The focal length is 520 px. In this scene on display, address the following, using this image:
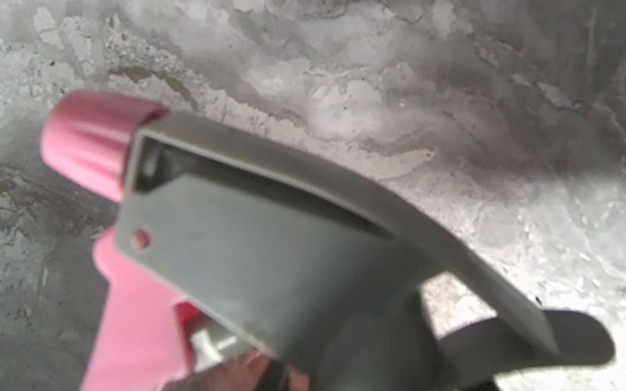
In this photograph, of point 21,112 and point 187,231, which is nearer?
point 187,231

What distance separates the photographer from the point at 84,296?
0.234m

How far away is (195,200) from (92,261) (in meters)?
0.154

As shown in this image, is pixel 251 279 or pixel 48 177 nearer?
pixel 251 279

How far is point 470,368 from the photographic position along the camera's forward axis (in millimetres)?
79

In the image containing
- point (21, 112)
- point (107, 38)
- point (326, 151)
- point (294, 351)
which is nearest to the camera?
point (294, 351)

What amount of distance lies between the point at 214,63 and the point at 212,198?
83 mm

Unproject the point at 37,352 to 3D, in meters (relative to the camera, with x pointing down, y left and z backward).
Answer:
(0.062, 0.122, -0.268)

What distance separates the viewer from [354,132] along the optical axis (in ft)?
0.462

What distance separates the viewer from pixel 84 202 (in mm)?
214

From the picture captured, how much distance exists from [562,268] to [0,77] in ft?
0.703

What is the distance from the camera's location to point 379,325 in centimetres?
7.7

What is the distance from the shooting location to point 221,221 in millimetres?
85

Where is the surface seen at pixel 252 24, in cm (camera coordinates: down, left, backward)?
(-4.6, 1.7, -14.6)

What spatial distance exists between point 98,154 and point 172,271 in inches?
0.93

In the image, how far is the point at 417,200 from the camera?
13.8cm

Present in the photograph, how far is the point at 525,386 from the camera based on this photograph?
140 mm

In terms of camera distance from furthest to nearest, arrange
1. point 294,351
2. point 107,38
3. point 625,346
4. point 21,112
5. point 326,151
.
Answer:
1. point 21,112
2. point 107,38
3. point 326,151
4. point 625,346
5. point 294,351

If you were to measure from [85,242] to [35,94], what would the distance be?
57 mm

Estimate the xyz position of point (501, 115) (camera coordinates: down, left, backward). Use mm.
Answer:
(-18, -45, -118)

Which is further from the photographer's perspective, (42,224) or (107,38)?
(42,224)

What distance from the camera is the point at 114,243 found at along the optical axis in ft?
0.326

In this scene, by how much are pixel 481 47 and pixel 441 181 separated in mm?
34
